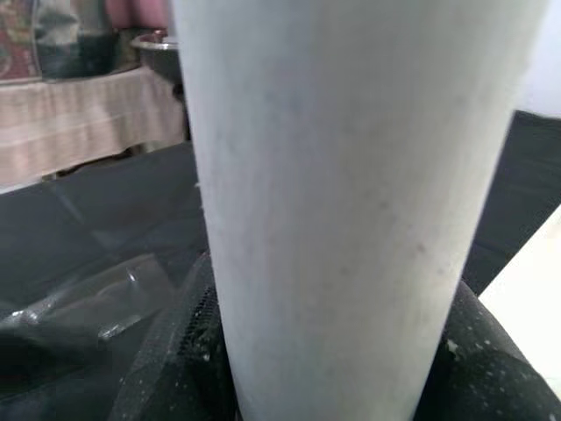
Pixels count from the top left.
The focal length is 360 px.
Between the leg at (351, 194) and point (550, 310), the one that lies farther from the camera is point (550, 310).
Point (24, 158) lies at roughly 809 millimeters from the camera.
From the viewpoint of this photo, point (234, 204) is 51 millimeters away.
The depth of point (131, 270) is 276 millimeters.
The estimated depth of point (67, 330) from the camera is 229 millimeters.
distance from point (50, 211) to the leg at (351, 194) is roughly 383 millimeters
Point (28, 215) is at a depth of 344 millimeters.
